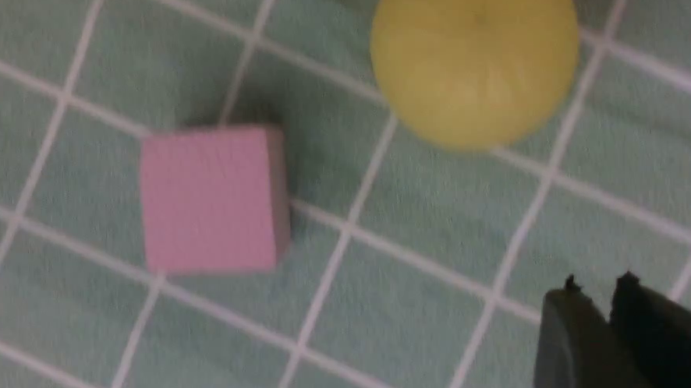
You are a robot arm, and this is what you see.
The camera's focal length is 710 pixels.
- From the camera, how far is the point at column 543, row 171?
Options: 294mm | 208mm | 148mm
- 208mm
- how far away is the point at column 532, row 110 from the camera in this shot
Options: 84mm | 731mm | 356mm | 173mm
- 173mm
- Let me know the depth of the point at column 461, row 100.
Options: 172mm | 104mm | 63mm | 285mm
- 172mm
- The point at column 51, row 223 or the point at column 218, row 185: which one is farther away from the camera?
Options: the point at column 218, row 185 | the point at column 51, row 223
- the point at column 51, row 223
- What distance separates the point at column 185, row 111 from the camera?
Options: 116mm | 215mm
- 215mm
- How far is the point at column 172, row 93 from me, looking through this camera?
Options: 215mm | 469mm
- 215mm
